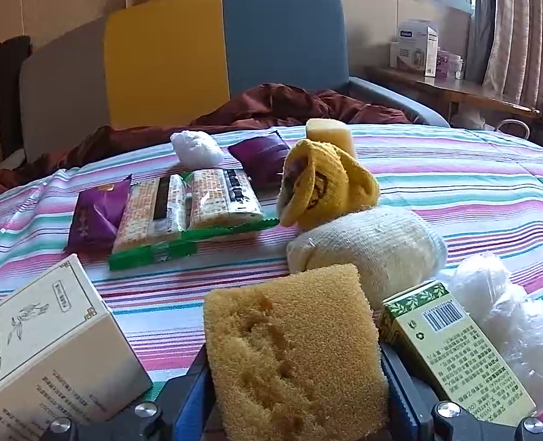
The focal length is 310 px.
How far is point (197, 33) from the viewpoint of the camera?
791mm

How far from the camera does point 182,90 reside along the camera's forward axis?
0.84 metres

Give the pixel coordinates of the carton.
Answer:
[28,359]

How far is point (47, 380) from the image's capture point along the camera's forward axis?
0.246ft

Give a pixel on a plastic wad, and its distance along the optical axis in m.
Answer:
[513,318], 0.094 m

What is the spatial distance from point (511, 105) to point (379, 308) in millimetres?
1070

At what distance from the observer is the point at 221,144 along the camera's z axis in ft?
1.26

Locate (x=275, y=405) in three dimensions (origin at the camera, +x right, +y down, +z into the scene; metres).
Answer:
(0.000, 0.056, 0.082)

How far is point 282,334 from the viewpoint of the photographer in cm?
9.7

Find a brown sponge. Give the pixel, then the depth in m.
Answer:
[293, 363], 0.090 m

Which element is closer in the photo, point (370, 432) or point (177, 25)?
point (370, 432)

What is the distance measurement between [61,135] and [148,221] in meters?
0.93

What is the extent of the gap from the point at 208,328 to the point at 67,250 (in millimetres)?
183

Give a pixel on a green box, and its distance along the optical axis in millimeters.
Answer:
(458, 353), 87 millimeters

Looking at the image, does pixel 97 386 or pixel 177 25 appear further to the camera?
pixel 177 25

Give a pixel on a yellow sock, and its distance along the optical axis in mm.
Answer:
(328, 188), 173 mm

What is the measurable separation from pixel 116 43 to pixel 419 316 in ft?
3.44

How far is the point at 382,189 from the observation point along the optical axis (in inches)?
10.37

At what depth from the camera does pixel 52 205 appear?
11.01 inches

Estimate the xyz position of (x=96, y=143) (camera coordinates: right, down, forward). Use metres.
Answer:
(-0.276, -0.131, 0.425)

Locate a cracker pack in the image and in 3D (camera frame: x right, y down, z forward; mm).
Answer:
[223, 196], at (-34, -17, 217)

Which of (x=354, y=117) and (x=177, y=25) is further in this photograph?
(x=177, y=25)

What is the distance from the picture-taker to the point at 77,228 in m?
0.21
